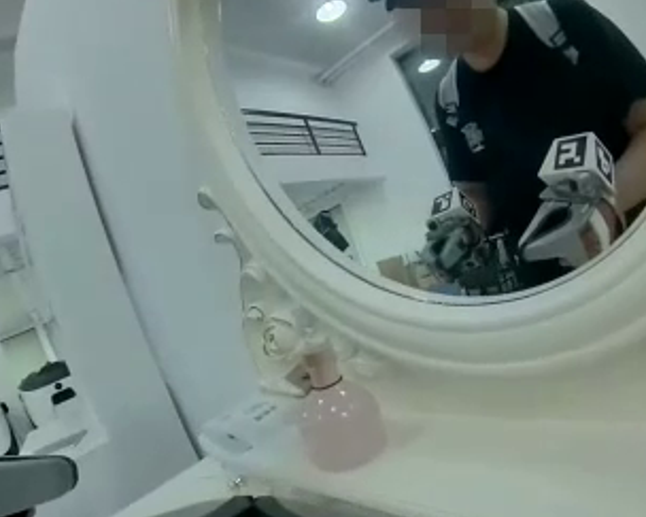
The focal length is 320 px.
**Which is nearest the camera out of the spot at pixel (309, 77) and the spot at pixel (45, 290)?**
spot at pixel (309, 77)

**depth from camera for the spot at pixel (372, 60)
Report lengths in centimetres. Number only.**
29.8

**What's the camera depth reading for the spot at pixel (426, 69)? Report lengths in centimetres. Number only.**
27.3

**Which one is more in the foreground, the spot at pixel (194, 369) or the spot at pixel (491, 226)?**
spot at pixel (491, 226)

**what depth is the spot at pixel (94, 456) at
Report lengths in centimetres. Number only.**
68.9

**What is the distance between the spot at pixel (194, 369) and the spot at pixel (372, 60), measured point to point? Report lengths in centimetres. Number only.**
72.0

